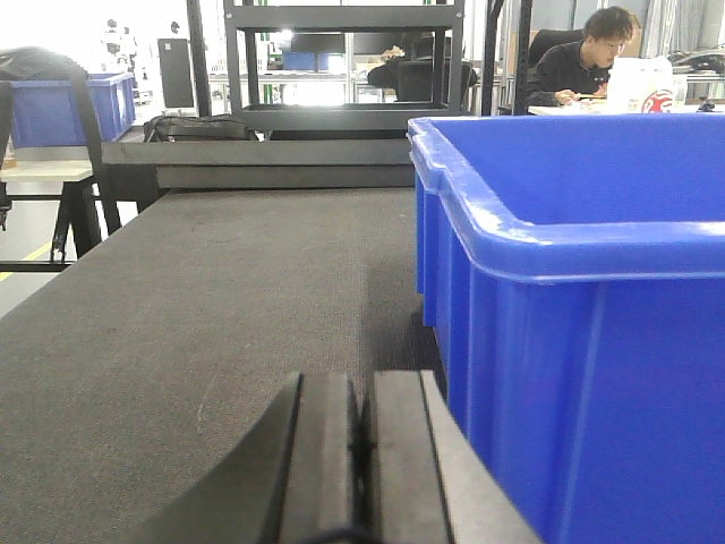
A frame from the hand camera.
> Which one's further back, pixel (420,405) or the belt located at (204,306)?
the belt located at (204,306)
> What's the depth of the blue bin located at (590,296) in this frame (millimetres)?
191 millimeters
